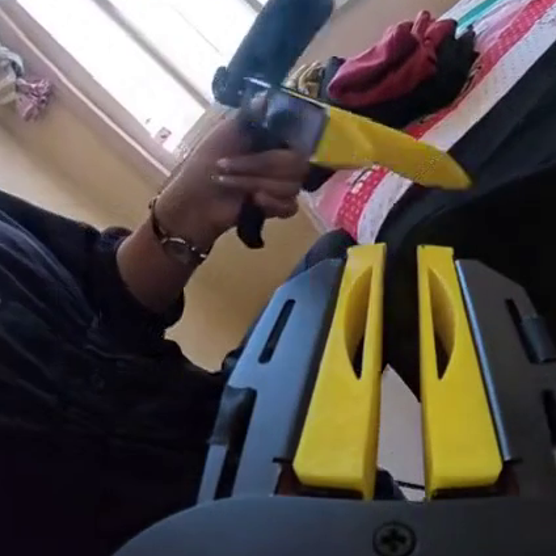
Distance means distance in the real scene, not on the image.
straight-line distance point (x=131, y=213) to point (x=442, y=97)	63.6 in.
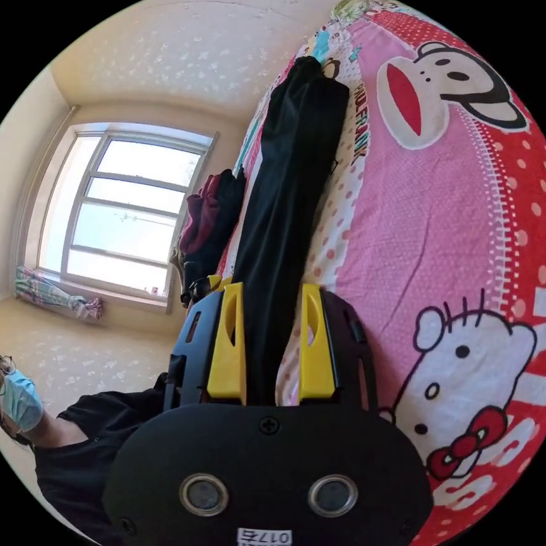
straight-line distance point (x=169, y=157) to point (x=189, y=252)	70.8 in.
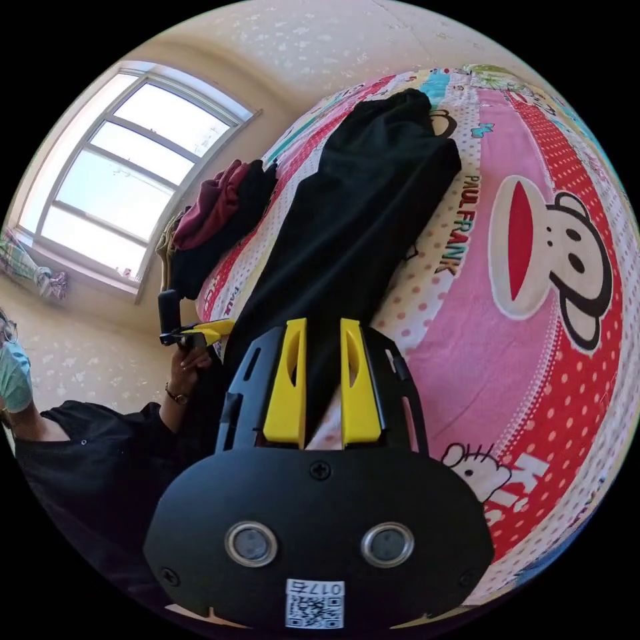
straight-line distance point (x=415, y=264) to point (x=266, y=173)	27.2 in.
